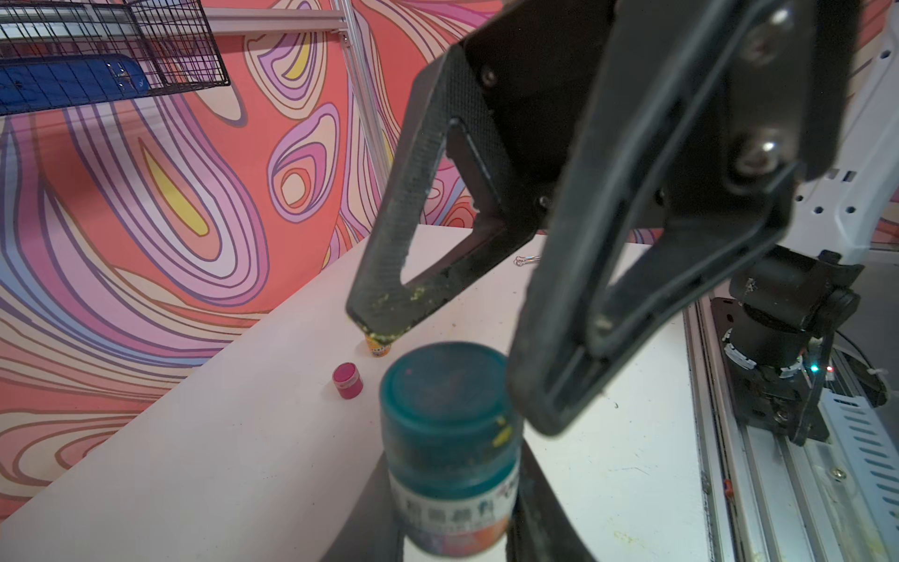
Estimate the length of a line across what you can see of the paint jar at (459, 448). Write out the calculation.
Actual size ≈ 2.9 cm
Endpoints: (387, 459), (523, 439)
Apparent size = √((523 − 387)² + (459 − 439)²) = 137 px
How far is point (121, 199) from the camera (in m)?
0.445
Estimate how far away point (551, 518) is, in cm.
6.6
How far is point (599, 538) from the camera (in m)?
0.276
